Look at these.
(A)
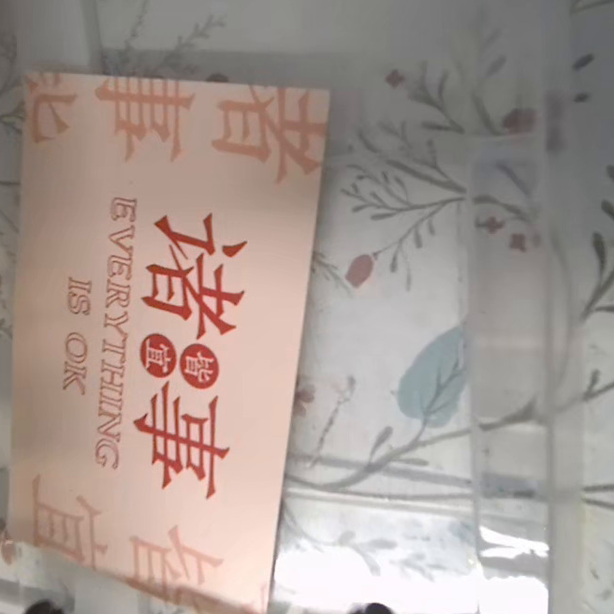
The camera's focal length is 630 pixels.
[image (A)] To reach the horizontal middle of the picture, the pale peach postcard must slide right.
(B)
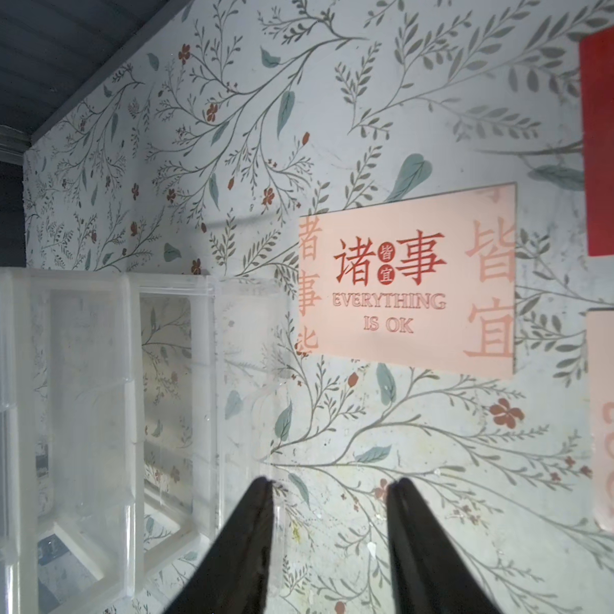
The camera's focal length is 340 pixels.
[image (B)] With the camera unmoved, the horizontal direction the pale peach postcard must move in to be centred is left.
